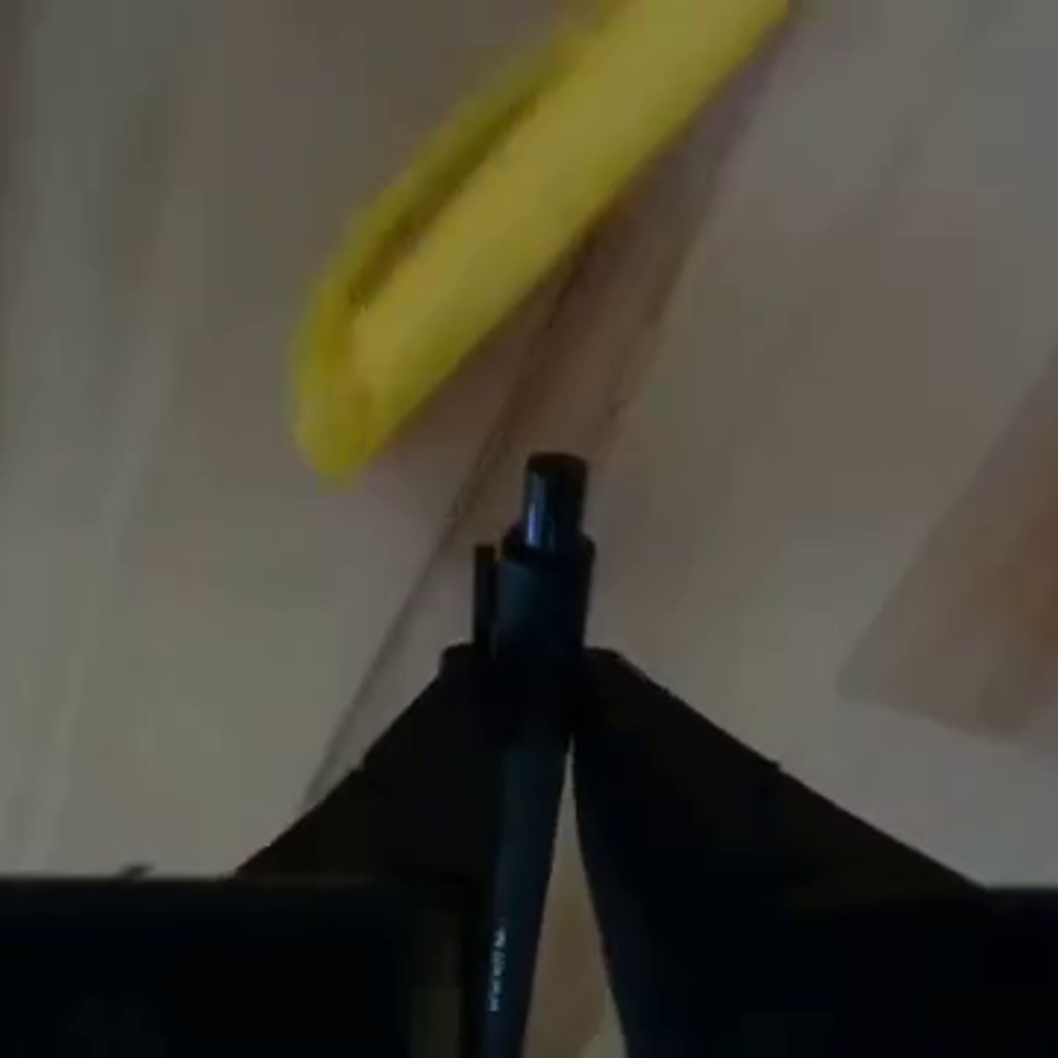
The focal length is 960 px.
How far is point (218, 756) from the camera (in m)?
0.133
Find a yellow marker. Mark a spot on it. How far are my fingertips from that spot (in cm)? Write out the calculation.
Where the fingertips would meet: pixel (552, 703), depth ≈ 11.0 cm
Yellow marker: pixel (533, 160), depth ≈ 8.6 cm
Forward = object depth - fingertip depth = 8.6 - 11.0 = -2.4 cm
Right of the fingertips ≈ -0.4 cm
Down from the fingertips ≈ -5.3 cm
Total distance = √(forward² + right² + down²) = √((-2.4)² + (-0.4)² + (-5.3)²) = 5.8 cm
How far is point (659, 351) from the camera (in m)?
0.104
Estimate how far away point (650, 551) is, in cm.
11.7
